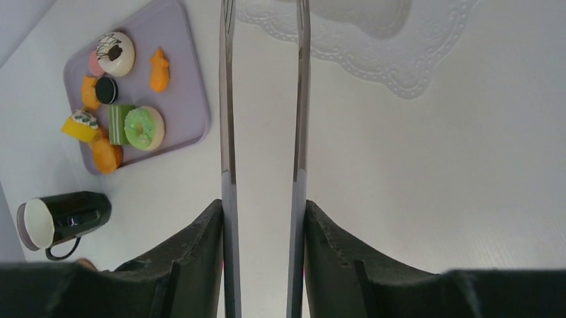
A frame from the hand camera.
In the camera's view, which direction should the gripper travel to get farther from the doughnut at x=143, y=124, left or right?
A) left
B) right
B
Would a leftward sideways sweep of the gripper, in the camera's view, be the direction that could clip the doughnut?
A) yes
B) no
A
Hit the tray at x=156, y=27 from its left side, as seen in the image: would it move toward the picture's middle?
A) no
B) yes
B
